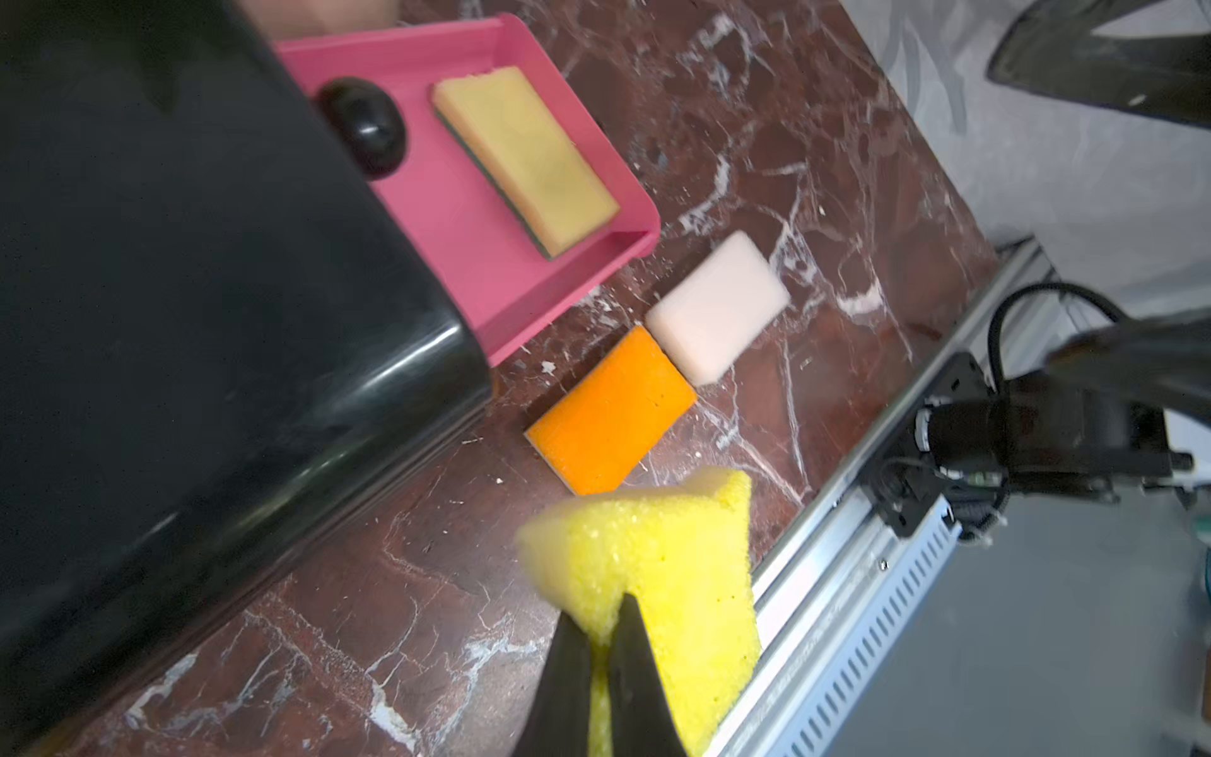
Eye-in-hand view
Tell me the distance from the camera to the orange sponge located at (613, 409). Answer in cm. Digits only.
30.2
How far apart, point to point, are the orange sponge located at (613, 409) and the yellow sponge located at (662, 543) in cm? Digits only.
20.2
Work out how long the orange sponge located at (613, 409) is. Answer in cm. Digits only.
11.5
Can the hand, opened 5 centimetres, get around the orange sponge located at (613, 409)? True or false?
False
